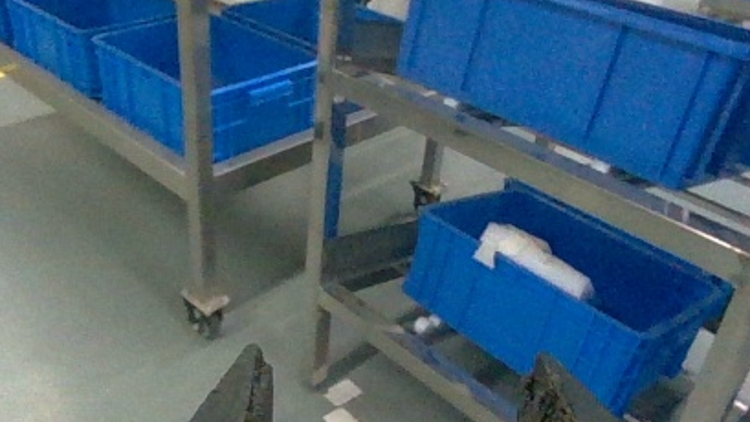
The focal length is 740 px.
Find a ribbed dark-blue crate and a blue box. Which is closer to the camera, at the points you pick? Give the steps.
Ribbed dark-blue crate: pixel (684, 99), depth ≈ 81.4 cm
Blue box: pixel (622, 340), depth ≈ 103.7 cm
Comparison: 81.4 < 103.7
Answer: ribbed dark-blue crate
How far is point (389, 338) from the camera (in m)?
1.24
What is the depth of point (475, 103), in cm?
101.3
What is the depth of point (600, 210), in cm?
84.6
